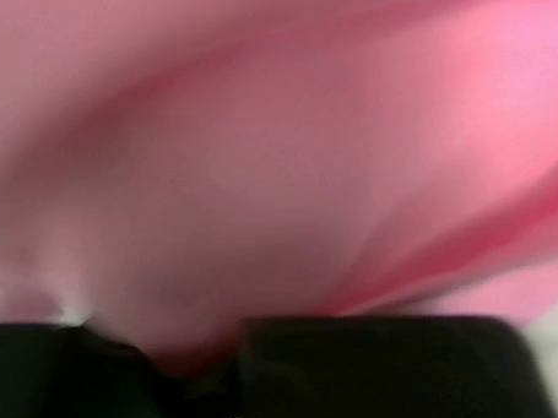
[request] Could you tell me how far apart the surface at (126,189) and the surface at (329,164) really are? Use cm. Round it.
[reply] ~6 centimetres
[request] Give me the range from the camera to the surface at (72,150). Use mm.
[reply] Estimated at 144 millimetres.
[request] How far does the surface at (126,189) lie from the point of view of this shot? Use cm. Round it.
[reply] Close to 14 centimetres.
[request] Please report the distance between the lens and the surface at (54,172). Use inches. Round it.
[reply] 6 inches from the camera.
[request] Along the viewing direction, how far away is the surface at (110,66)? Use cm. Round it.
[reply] Depth: 14 centimetres.
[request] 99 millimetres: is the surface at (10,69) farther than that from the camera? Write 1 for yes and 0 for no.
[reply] 1
